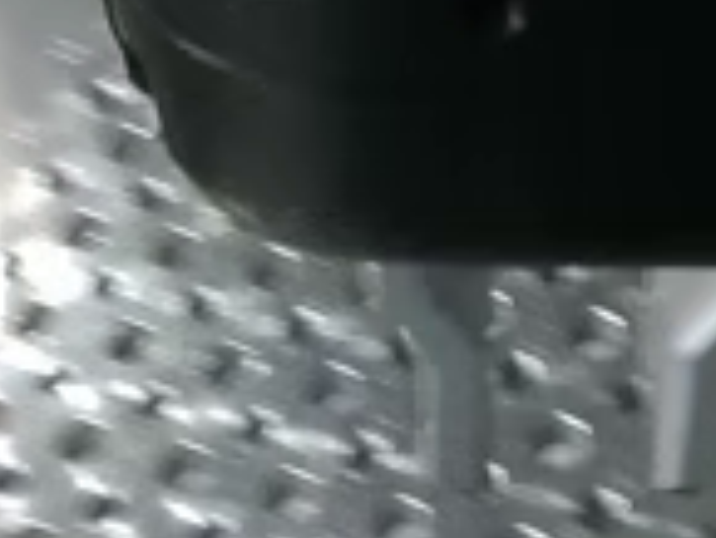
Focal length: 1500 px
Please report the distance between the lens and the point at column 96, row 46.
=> The point at column 96, row 46 sits about 0.312 meters away.
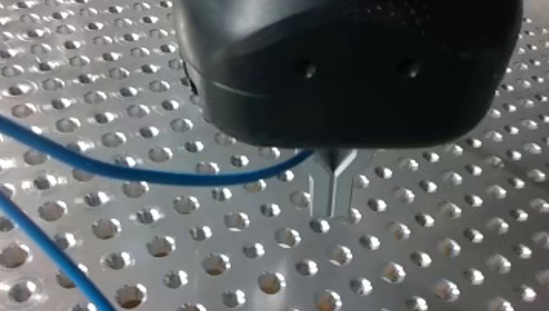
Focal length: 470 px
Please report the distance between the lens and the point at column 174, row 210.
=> The point at column 174, row 210 sits about 0.175 meters away.
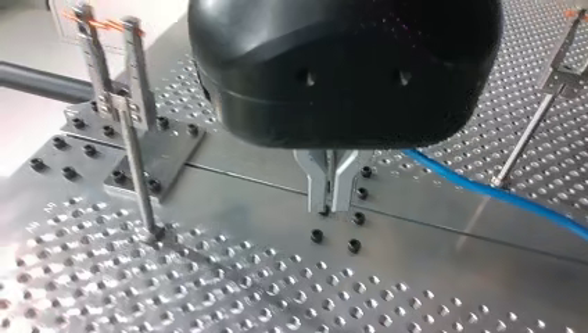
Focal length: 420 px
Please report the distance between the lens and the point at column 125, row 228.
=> The point at column 125, row 228 sits about 0.326 meters away.
